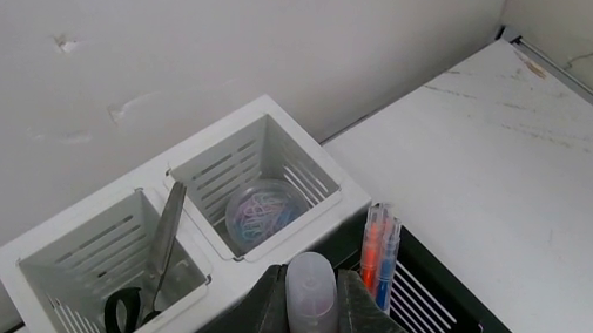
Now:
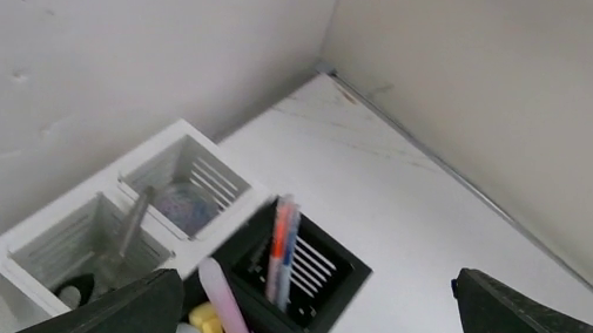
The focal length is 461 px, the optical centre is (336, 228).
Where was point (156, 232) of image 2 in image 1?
[194, 247]
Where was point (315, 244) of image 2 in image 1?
[427, 283]
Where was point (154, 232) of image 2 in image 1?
[191, 247]
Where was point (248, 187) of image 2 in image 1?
[336, 188]
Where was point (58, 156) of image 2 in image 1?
[140, 143]
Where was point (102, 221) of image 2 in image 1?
[152, 224]
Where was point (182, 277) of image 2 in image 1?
[211, 314]
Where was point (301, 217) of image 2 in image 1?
[403, 239]
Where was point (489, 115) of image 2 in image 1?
out of view
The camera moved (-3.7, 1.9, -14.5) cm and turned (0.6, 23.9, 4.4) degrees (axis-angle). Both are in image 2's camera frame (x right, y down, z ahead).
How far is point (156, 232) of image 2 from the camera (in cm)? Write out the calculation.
Match in image 1: (194, 247)
Lens distortion: small
Without the rotation = (194, 247) rotated by (-0.6, -23.9, -4.4) degrees = (-62, 280)
Disparity in x = -62 − 156 = -218 px
Pixels from centre = -62 − 336 = -398 px
Depth = (focal length × move right − pixels from centre × move ahead) / disparity = (461 × (-3.7) − (-398) × (-14.5)) / (-218) = (-1705.7 − 5771) / (-218) = -7476.7 / (-218) = 34.3 cm
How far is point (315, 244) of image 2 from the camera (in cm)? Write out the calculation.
Match in image 1: (427, 283)
Lens distortion: small
Without the rotation = (427, 283) rotated by (-0.6, -23.9, -4.4) degrees = (236, 289)
Disparity in x = 236 − 315 = -79 px
Pixels from centre = 236 − 336 = -100 px
Depth = (focal length × move right − pixels from centre × move ahead) / disparity = (461 × (-3.7) − (-100) × (-14.5)) / (-79) = (-1705.7 − 1450) / (-79) = -3155.7 / (-79) = 39.9 cm
